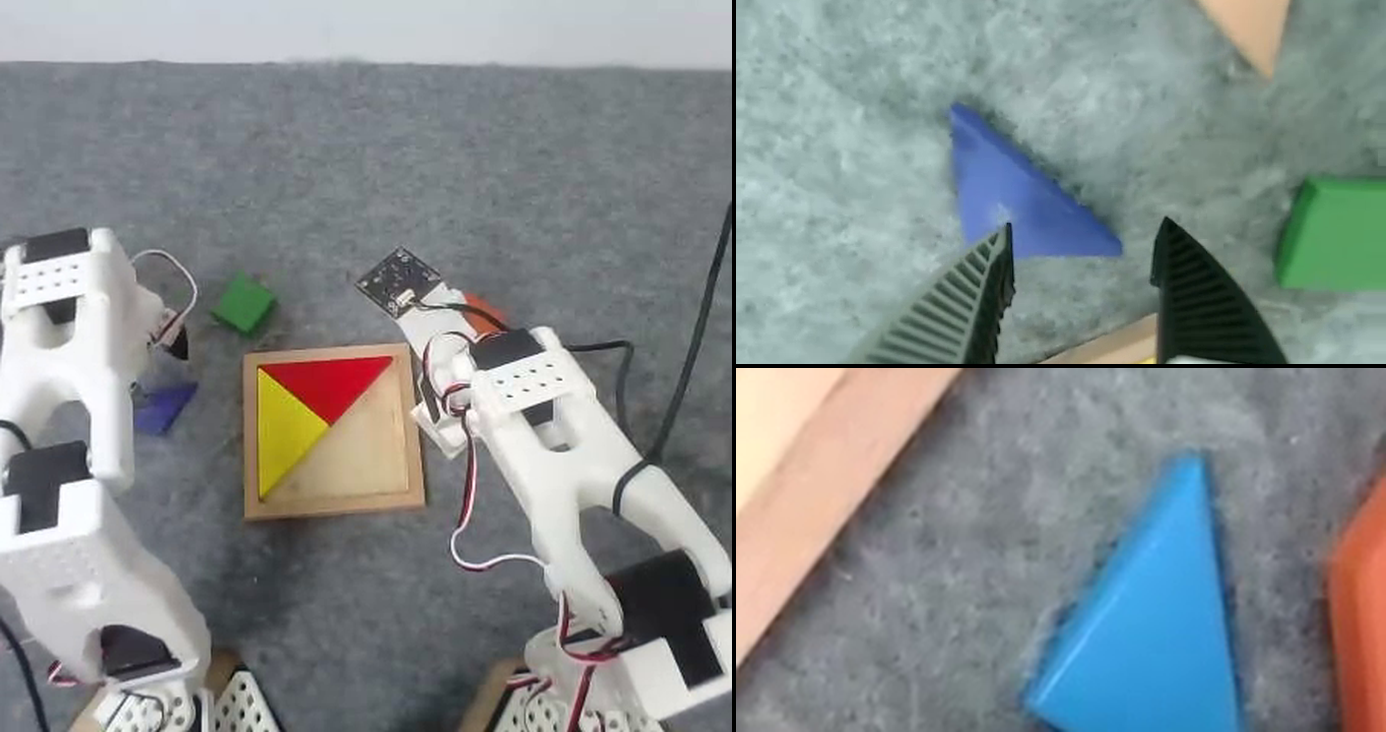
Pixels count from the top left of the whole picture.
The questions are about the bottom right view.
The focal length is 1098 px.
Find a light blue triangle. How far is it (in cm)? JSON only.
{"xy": [1162, 657], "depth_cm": 12.8}
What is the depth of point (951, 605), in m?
0.133
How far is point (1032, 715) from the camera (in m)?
0.137
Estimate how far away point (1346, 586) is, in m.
0.129
